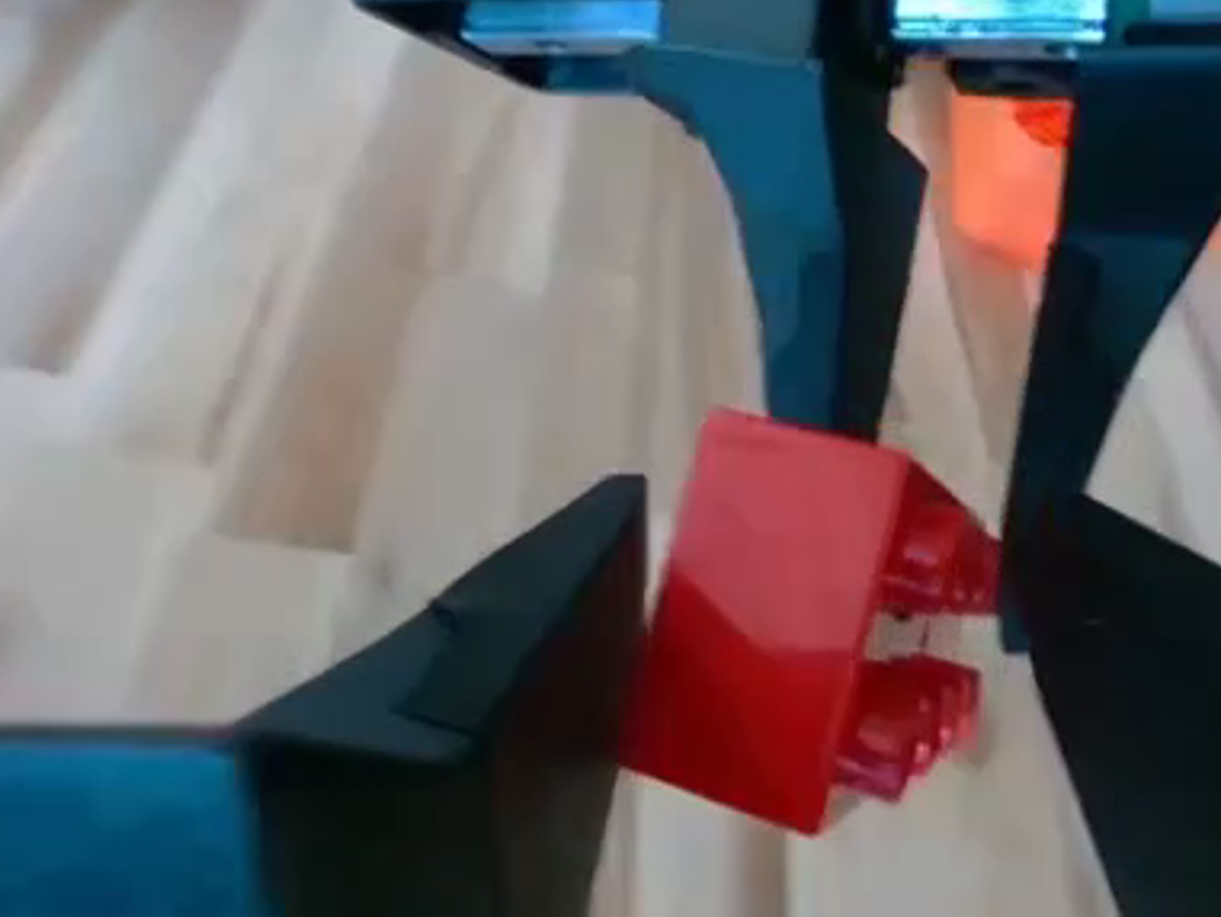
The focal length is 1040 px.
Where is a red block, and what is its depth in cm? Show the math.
Pixel: (834, 549)
Endpoints: (775, 821), (869, 445)
Size in the image = sqrt((869 - 775)^2 + (821 - 445)^2) = 388 px
Real size: about 3.5 cm
Depth = focal length * real size / size in the image = 1040 * 3.5 / 388 = 9.4 cm
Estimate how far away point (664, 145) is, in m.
0.465
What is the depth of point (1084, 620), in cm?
8.9
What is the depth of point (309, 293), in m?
0.352
